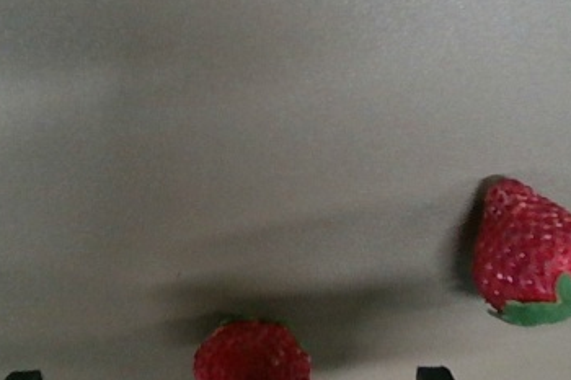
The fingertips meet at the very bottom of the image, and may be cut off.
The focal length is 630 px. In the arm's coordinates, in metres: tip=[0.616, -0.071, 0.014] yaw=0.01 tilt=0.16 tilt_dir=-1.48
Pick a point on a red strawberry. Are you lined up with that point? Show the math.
Red strawberry: pixel (253, 366)
Going straight down, the gripper lands at: (231, 379)
Error right in the image: about 0.006 m
Error up in the image: about 0.003 m
Image right, in the arm's axes = (cos(yaw), sin(yaw)) = (cos(0.01), sin(0.01)) = (1.000, 0.010)
Image up, in the arm's axes = (-sin(yaw), cos(yaw)) = (-0.010, 1.000)
Move = error right * image right + error up * image up = 0.006 * (1.000, 0.010) + 0.003 * (-0.010, 1.000) = (0.006, 0.003) m
Target = tip + move = (0.616, -0.071) + (0.006, 0.003) = (0.622, -0.068) m
Length of the move = sqrt(0.006^2 + 0.003^2) = 0.007 m
Lined up (within 0.02 m)? 0.007 < 0.02, so yes
